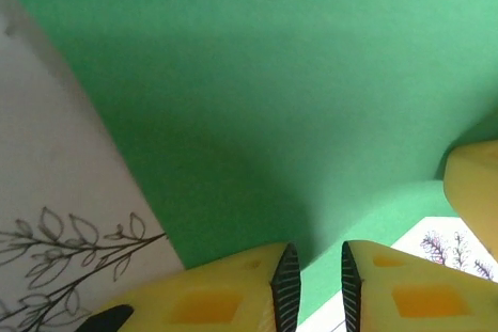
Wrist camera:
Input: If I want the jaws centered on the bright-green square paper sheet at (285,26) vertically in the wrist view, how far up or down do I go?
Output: A correction of 5.2 centimetres up.
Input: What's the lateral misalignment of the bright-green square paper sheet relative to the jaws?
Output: Something like 0.6 centimetres to the left.
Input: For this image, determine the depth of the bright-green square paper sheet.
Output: Looks like 7.4 centimetres.
